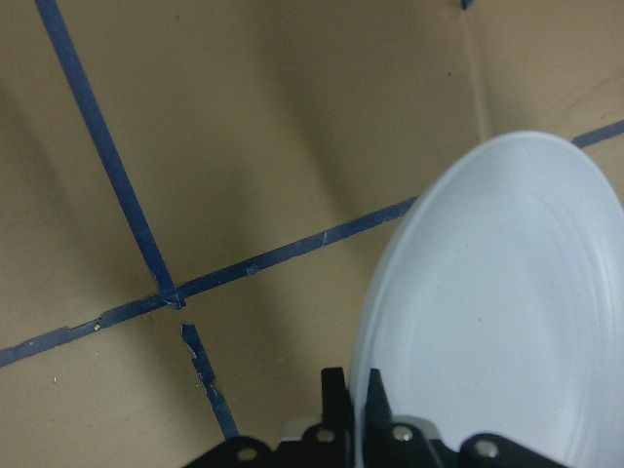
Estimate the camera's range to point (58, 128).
Point (58, 128) lies at roughly 0.249 metres from the camera.
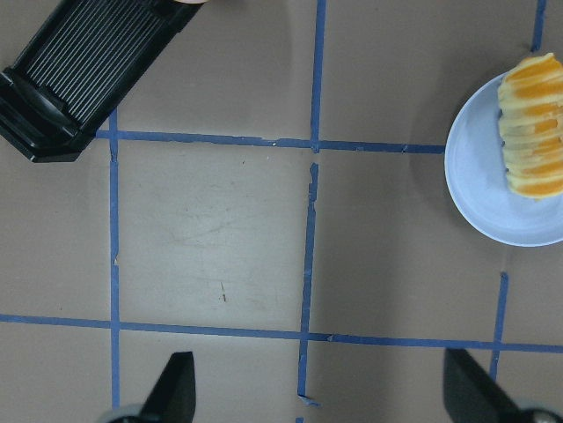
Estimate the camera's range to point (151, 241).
Point (151, 241) lies at roughly 0.500 metres from the camera.
